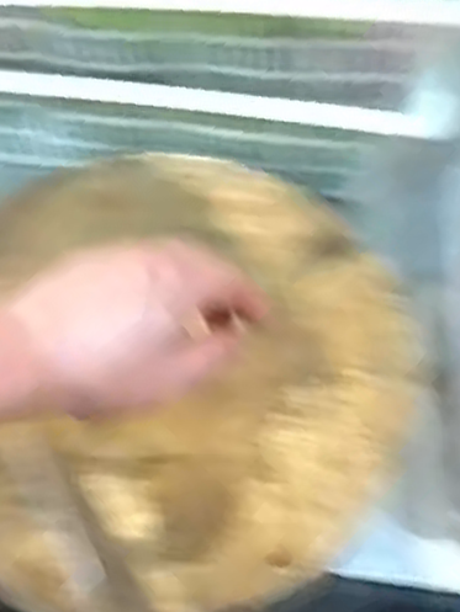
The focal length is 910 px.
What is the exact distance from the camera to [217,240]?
2.658 feet

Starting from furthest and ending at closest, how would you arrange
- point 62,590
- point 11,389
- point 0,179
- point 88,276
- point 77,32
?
point 0,179
point 77,32
point 62,590
point 88,276
point 11,389

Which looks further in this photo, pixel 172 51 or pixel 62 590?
pixel 172 51

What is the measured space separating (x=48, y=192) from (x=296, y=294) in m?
0.241

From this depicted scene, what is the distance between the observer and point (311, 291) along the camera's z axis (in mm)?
783

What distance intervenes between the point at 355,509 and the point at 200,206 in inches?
11.74

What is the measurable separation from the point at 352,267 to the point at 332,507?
211 mm

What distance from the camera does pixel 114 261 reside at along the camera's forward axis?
0.435 m

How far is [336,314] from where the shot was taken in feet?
2.547

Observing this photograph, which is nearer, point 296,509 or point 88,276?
point 88,276

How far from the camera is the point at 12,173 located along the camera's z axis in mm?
931

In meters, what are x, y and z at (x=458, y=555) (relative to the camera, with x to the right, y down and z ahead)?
(0.189, 0.207, 0.759)

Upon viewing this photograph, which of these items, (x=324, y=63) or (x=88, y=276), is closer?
(x=88, y=276)

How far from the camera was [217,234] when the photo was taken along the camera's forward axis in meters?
0.810

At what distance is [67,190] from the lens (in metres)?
0.814

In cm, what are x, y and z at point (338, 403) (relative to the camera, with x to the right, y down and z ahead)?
(8.6, 7.8, 73.0)

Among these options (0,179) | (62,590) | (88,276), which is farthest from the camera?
(0,179)

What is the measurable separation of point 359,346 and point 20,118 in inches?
14.96

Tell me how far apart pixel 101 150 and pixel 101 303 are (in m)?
0.468

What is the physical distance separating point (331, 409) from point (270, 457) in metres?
0.063

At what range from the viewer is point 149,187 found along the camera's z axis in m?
0.814

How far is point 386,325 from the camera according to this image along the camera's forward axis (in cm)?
77.0

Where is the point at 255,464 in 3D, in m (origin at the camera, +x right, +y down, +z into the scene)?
(0.020, 0.123, 0.707)
